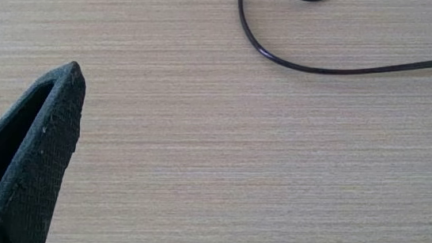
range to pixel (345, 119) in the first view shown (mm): 323
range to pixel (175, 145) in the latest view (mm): 318
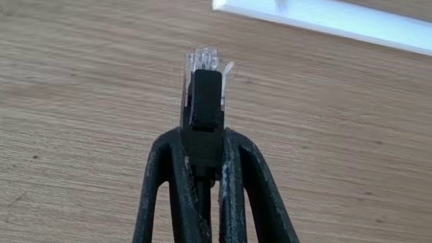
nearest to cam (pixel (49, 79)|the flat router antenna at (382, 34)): pixel (49, 79)
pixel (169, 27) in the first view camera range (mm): 365
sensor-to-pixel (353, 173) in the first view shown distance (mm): 305
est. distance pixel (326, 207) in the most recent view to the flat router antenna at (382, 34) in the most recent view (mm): 78
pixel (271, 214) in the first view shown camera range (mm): 294
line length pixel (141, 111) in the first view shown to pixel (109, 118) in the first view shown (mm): 21
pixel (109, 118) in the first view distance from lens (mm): 330
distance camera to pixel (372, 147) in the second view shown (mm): 216
